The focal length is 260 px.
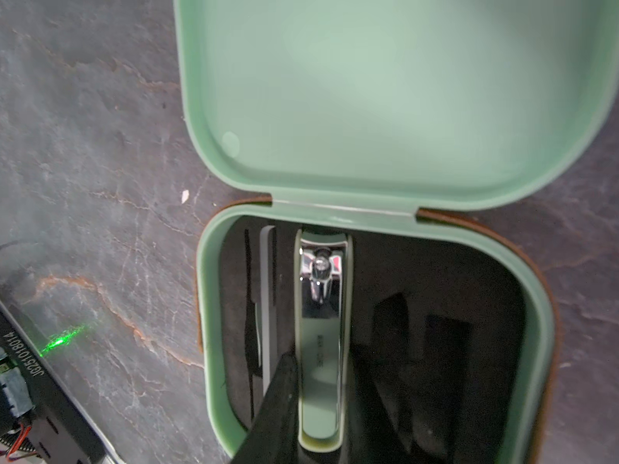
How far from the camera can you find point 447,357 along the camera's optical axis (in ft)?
0.260

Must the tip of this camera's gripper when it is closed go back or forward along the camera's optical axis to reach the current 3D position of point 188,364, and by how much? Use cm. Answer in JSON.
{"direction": "forward", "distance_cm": 4.9}

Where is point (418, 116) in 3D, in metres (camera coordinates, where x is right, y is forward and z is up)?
(0.028, 0.065, 0.028)

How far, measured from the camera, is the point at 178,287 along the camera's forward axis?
136 millimetres

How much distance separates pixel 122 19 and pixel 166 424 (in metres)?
0.202

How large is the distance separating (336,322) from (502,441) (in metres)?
0.060

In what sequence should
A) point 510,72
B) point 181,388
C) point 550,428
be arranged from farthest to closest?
point 181,388 → point 550,428 → point 510,72

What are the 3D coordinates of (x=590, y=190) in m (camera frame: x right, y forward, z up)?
(0.073, 0.063, 0.010)

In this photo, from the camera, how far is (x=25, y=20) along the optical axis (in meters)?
0.143

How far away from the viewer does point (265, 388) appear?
0.359 ft

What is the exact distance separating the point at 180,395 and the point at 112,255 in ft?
0.274

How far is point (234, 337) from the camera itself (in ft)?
0.367

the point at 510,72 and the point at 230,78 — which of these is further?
the point at 230,78

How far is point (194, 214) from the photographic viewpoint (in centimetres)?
12.2

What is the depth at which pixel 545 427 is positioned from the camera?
78 mm

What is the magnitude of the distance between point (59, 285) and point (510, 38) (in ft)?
0.853

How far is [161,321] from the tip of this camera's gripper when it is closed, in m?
0.100

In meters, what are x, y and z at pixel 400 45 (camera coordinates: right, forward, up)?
(0.023, 0.062, 0.043)

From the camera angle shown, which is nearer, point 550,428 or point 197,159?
point 550,428

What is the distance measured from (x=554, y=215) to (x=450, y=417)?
6.5cm

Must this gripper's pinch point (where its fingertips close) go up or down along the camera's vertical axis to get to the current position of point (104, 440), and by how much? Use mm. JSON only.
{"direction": "down", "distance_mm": 95}

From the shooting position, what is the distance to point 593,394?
0.072 metres

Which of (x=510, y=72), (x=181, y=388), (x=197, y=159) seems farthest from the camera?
(x=181, y=388)

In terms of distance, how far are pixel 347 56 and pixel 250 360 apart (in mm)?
108

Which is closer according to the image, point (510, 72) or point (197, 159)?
point (510, 72)

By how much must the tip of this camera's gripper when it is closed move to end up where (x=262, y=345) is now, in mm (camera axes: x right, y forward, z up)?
(-25, 10, 6)

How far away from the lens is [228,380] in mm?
117
